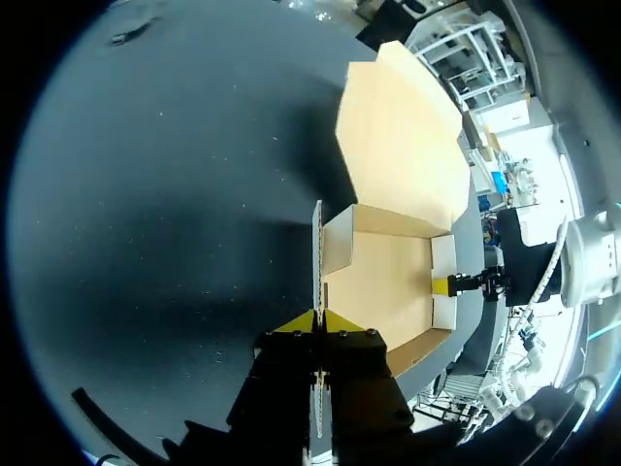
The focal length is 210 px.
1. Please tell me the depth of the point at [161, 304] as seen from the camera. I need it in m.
About 0.096 m
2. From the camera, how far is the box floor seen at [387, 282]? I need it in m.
About 0.208 m
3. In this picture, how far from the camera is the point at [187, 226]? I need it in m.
About 0.112 m
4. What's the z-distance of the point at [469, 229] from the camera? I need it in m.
About 0.426 m
